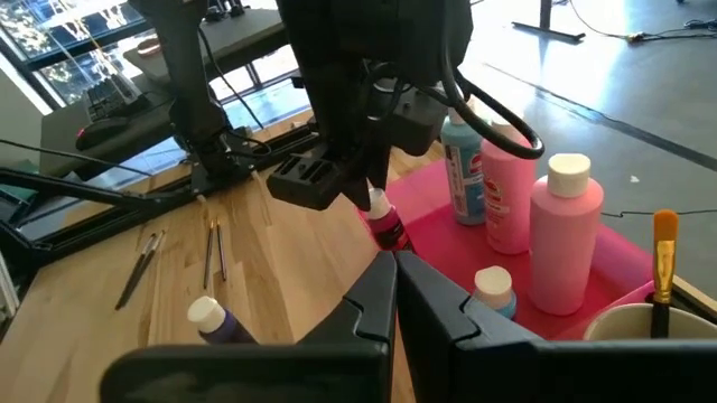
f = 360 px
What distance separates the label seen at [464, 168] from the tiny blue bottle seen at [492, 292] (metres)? 0.16
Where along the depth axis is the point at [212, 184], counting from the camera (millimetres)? 669
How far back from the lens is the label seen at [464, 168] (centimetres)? 39
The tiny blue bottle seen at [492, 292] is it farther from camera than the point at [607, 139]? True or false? false
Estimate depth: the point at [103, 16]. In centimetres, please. 286
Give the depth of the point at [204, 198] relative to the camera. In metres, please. 0.66
